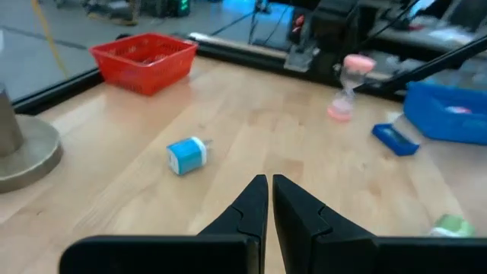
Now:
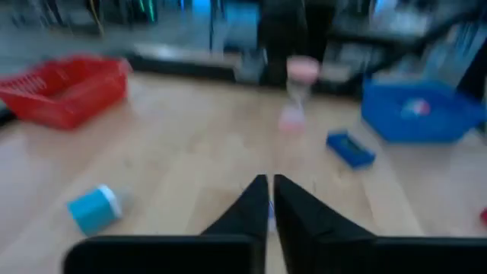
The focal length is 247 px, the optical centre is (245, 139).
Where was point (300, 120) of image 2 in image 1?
[349, 109]
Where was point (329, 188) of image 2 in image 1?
[377, 167]
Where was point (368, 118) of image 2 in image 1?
[411, 115]
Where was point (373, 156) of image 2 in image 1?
[417, 146]
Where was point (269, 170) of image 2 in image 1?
[323, 148]
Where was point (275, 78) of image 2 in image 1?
[323, 70]
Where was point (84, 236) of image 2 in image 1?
[176, 176]
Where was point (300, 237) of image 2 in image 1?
on the gripper
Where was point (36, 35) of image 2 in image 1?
[77, 19]
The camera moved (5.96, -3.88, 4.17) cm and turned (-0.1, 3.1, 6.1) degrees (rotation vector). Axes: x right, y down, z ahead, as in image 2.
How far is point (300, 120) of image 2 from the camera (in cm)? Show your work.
Match in image 1: (349, 109)
Lens distortion: small
Without the rotation = (349, 109) rotated by (0.1, -3.1, -6.1) degrees = (330, 99)
Disparity in x = 330 - 300 = 30 px
Pixels from centre = 330 - 245 = 85 px
Depth = (focal length * move right - pixels from centre * move ahead) / disparity = (247 * 5.96 - 85 * 4.17) / 30 = (1472.12 - 354.45) / 30 = 1117.67 / 30 = 37.3 cm
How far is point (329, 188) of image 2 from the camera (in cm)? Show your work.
Match in image 1: (377, 167)
Lens distortion: small
Without the rotation = (377, 167) rotated by (0.1, -3.1, -6.1) degrees = (362, 153)
Disparity in y = 153 - 188 = -35 px
Pixels from centre = 153 - 139 = 14 px
Depth = (focal length * move down - pixels from centre * move ahead) / disparity = (247 * (-3.88) - 14 * 4.17) / (-35) = (-958.36 - 58.38) / (-35) = -1016.74 / (-35) = 29.0 cm
